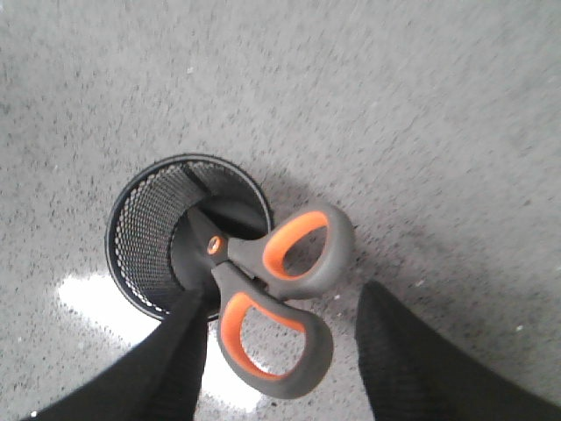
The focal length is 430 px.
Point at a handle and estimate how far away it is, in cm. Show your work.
Location: (240, 296)
Edge pixels: (236, 373), (280, 302)
Apparent size = √((280 − 236)² + (373 − 302)²) = 84 px
Physical size ≈ 3.3 cm
Distance from the camera = focal length × physical size ÷ apparent size = 430 × 3.3 ÷ 84 = 16.9 cm
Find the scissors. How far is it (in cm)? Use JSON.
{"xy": [240, 260], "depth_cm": 19.4}
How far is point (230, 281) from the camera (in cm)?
19.1
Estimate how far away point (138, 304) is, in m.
0.219
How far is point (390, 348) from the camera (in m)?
0.088
